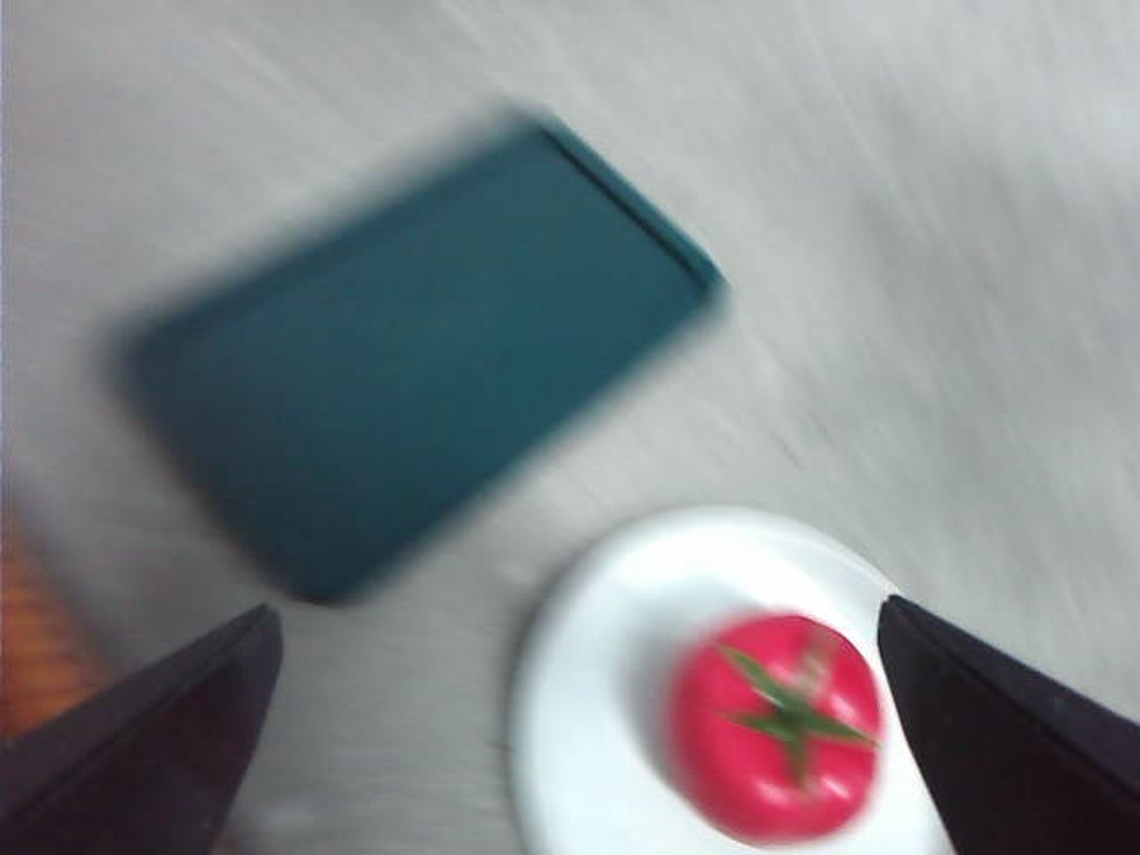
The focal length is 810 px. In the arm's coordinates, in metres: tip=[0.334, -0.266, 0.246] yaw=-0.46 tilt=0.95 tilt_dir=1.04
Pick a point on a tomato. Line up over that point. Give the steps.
Tomato: at (773, 716)
Spot straight below the gripper: (530, 826)
Offset right in the picture ~ 0.081 m
Offset up in the picture ~ 0.029 m
Picture right, in the arm's axes = (cos(yaw), sin(yaw)) = (cos(-0.46), sin(-0.46)) = (0.896, -0.444)
Picture up, in the arm's axes = (-sin(yaw), cos(yaw)) = (0.444, 0.896)
Move = offset right * picture right + offset up * picture up = 0.081 * (0.896, -0.444) + 0.029 * (0.444, 0.896) = (0.085, -0.010) m
Target = tip + move = (0.334, -0.266) + (0.085, -0.010) = (0.419, -0.276) m
Length of the move = sqrt(0.085**2 + (-0.010)**2) = 0.086 m
Lined up to begin with (within 0.02 m)? 0.086 >= 0.02, so no
